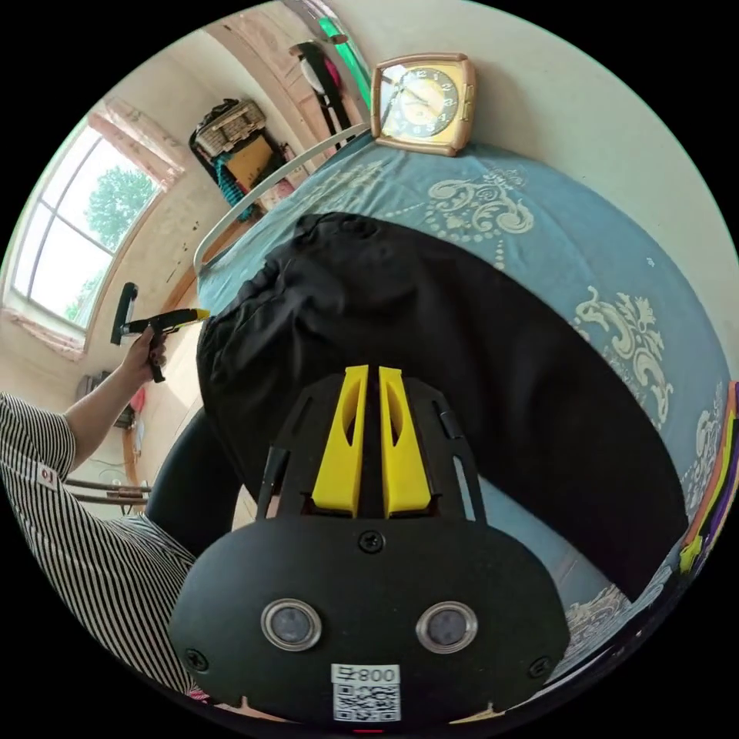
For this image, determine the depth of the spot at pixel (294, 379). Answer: 327 mm
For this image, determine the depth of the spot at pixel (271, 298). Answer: 401 mm
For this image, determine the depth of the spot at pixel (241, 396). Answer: 356 mm
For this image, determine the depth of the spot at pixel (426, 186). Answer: 387 mm
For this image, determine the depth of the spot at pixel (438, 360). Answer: 276 mm
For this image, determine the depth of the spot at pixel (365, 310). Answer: 316 mm
